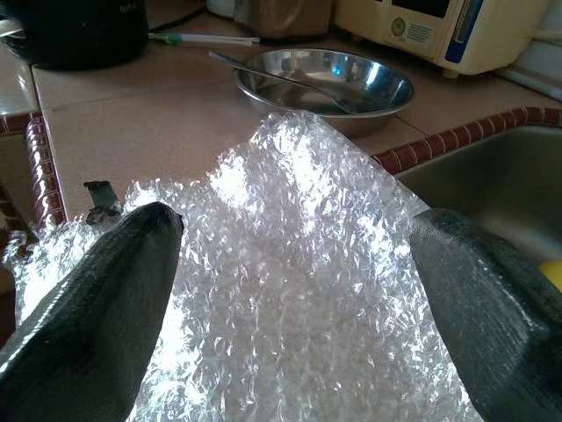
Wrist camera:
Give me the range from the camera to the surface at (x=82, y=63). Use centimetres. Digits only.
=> 37.3
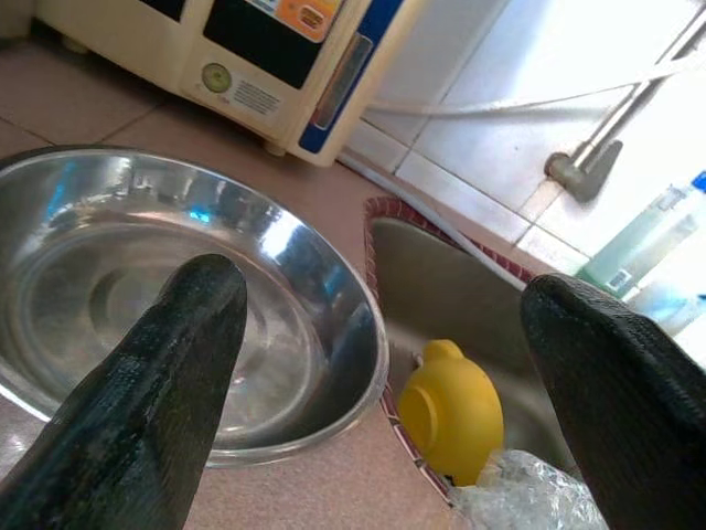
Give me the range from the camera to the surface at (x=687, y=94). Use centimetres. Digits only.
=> 49.6
